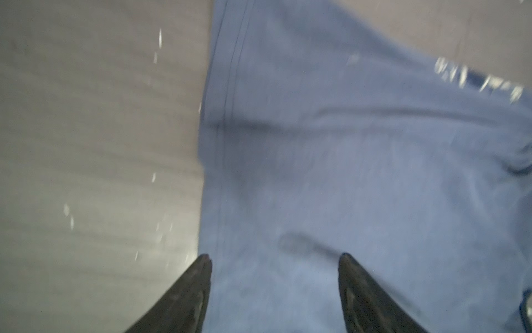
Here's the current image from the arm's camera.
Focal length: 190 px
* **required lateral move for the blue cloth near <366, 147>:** Right.
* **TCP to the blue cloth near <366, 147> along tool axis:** 0.137 meters.
